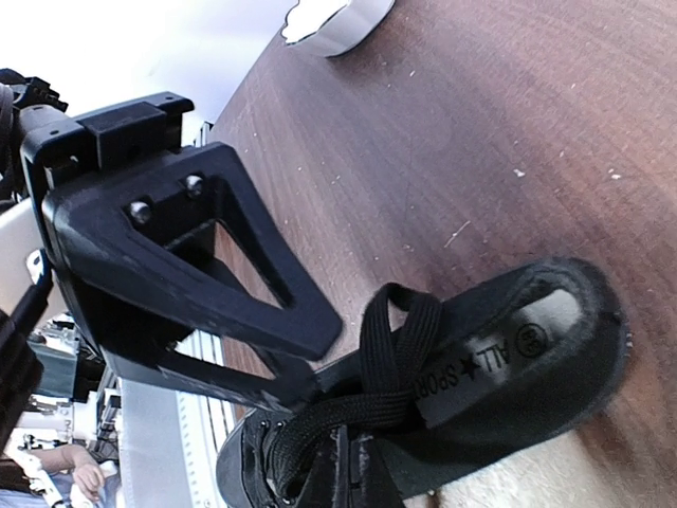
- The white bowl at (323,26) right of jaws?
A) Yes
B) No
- B) No
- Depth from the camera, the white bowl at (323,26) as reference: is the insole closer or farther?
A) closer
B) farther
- A) closer
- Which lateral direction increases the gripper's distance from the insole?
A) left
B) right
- A) left
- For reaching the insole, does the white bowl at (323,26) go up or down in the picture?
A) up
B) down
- B) down
